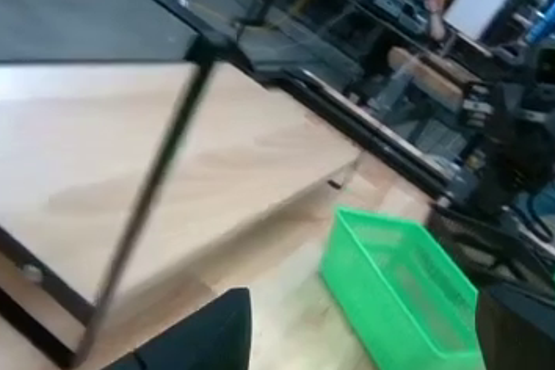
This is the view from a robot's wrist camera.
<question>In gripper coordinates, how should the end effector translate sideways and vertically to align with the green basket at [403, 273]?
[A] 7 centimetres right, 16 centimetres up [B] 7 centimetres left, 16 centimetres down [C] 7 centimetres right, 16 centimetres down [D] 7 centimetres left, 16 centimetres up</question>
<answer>[C] 7 centimetres right, 16 centimetres down</answer>
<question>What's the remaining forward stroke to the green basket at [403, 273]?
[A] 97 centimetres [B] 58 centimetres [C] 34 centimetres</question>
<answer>[C] 34 centimetres</answer>
